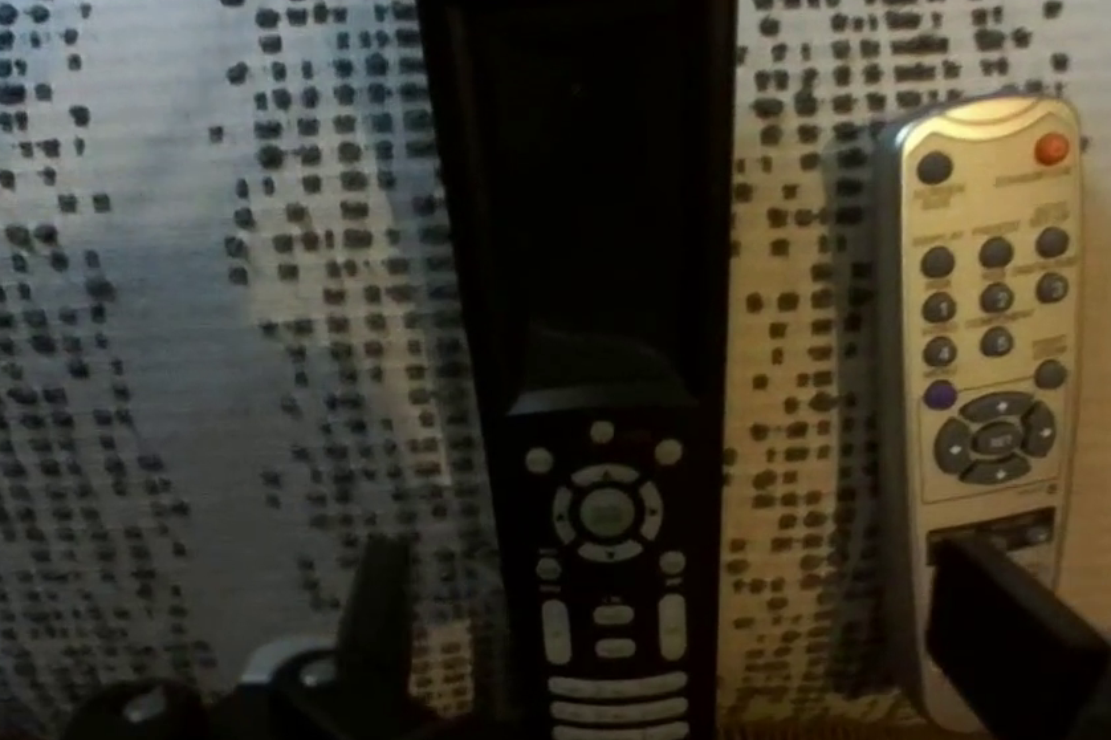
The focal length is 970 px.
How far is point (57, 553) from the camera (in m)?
0.271
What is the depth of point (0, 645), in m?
0.289
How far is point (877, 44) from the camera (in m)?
0.235
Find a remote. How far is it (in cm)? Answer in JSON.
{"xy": [979, 159], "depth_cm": 21.7}
